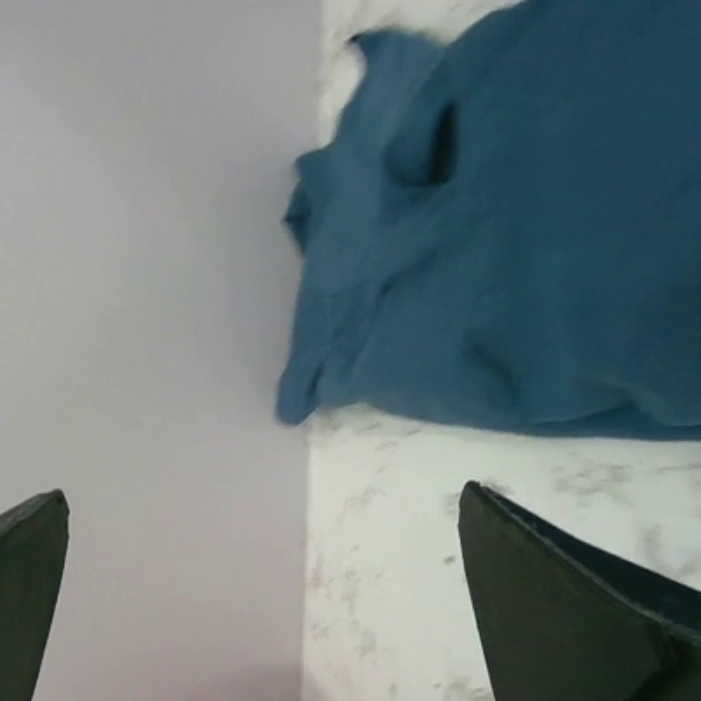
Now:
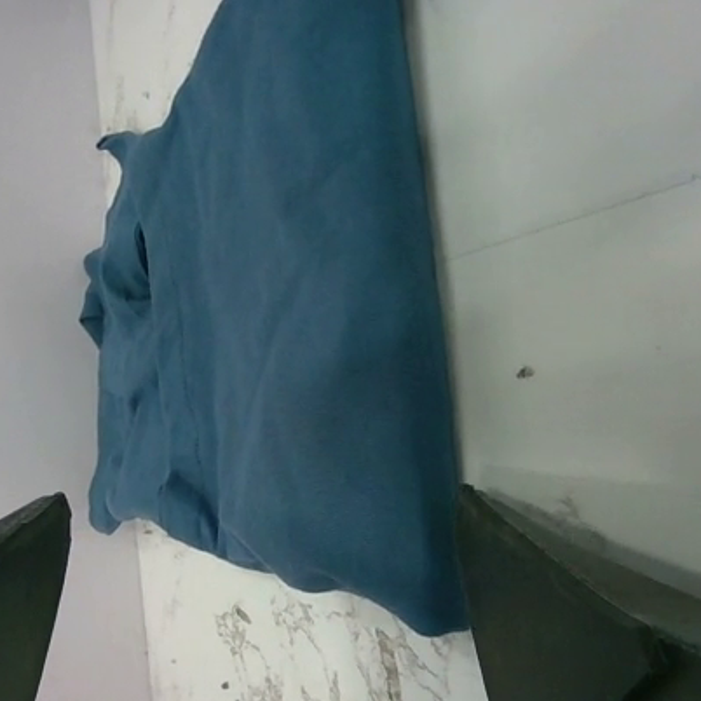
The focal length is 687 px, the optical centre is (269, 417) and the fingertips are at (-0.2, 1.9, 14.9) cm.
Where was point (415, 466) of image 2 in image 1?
out of view
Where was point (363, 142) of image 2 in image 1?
out of view
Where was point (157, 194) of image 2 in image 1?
[493, 73]
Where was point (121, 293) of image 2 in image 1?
[396, 178]
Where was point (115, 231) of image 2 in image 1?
[406, 116]
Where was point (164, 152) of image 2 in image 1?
[516, 31]
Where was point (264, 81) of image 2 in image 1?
out of view
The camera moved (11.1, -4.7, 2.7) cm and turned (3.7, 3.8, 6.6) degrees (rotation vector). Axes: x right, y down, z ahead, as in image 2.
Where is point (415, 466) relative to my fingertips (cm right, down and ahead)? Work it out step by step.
In image 1: out of view, so can't triangulate
Depth ≈ 15.7 cm
Right of the camera = (x − centre x) × depth ÷ focal length = (415 − 269) × 15.7 ÷ 687 = 3.3 cm
Down from the camera = (y − centre y) × depth ÷ focal length = (466 − 417) × 15.7 ÷ 687 = 1.1 cm
From the fingertips = (right, down, depth) − fingertips = (3.3, 1.1, 15.7) − (-0.2, 1.9, 14.9) = (3.5, -0.8, 0.8) cm
Is that point where the fingertips would close? maybe
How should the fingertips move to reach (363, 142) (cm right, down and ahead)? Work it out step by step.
In image 1: out of view, so can't triangulate
Depth ≈ 16.1 cm
Right of the camera = (x − centre x) × depth ÷ focal length = (363 − 269) × 16.1 ÷ 687 = 2.2 cm
Down from the camera = (y − centre y) × depth ÷ focal length = (142 − 417) × 16.1 ÷ 687 = -6.4 cm
From the fingertips = (right, down, depth) − fingertips = (2.2, -6.4, 16.1) − (-0.2, 1.9, 14.9) = (2.4, -8.3, 1.2) cm
Is that point where the fingertips would close? no
